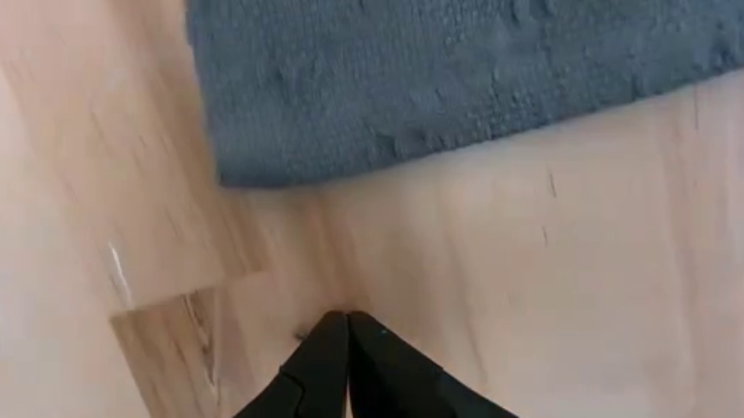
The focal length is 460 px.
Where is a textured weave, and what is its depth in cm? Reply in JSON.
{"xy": [353, 85], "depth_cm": 9.8}
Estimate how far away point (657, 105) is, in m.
0.101
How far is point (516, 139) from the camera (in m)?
0.103
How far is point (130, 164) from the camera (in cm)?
10.3
